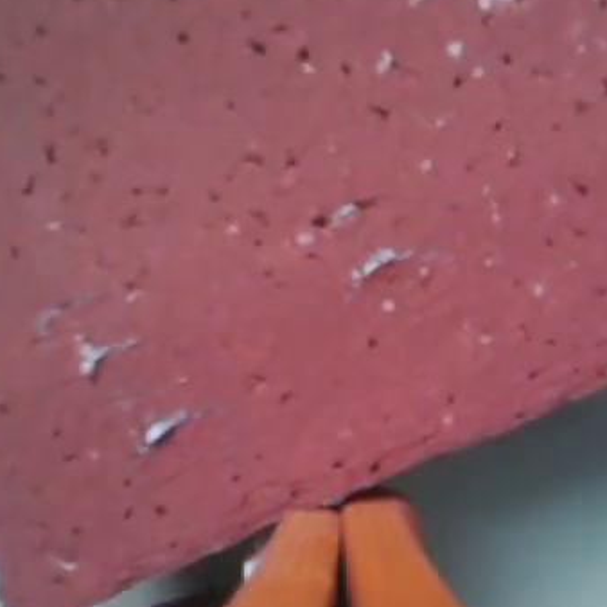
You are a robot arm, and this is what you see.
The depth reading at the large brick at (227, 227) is 11.3 centimeters.
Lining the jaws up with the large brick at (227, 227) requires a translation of 1.5 centimeters to the left and 4.4 centimeters up.
